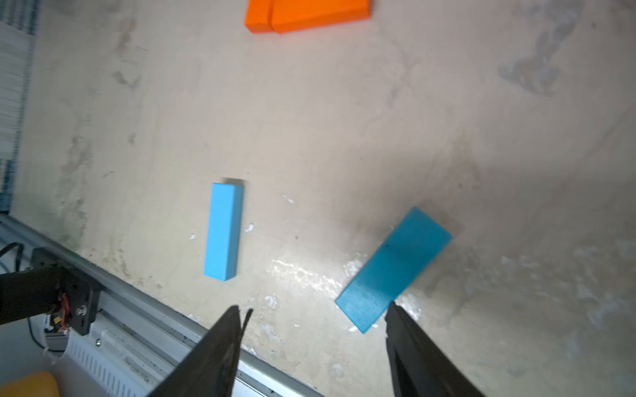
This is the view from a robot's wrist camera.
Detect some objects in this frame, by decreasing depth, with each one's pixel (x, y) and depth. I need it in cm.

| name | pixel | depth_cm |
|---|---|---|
| light blue block | [224, 232] | 21.4 |
| light blue block | [415, 242] | 15.1 |

